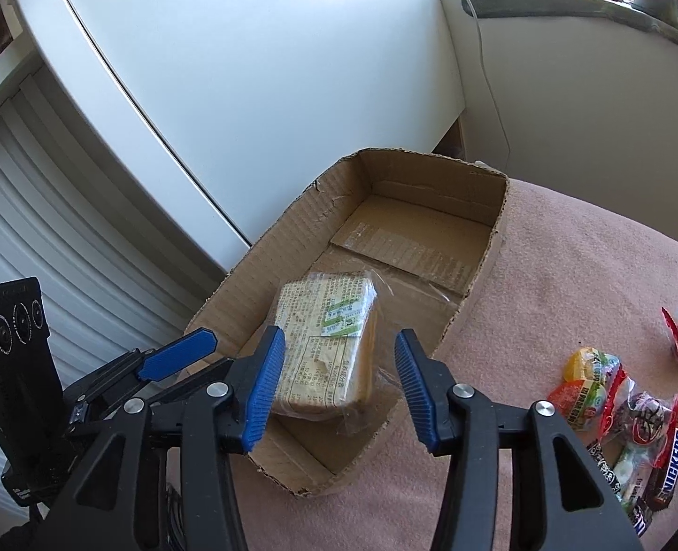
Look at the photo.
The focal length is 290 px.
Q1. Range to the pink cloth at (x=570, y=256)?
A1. 18.6 cm.

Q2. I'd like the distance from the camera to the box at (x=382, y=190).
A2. 30.1 cm.

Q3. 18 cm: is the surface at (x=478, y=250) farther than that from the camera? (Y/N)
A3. Y.

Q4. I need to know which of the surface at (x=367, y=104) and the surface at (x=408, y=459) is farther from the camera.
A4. The surface at (x=367, y=104).

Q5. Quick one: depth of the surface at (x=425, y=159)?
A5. 23.2 cm.

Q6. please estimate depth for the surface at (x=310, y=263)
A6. 28.4 cm.

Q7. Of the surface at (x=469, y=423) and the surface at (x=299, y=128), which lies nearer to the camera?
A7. The surface at (x=469, y=423).

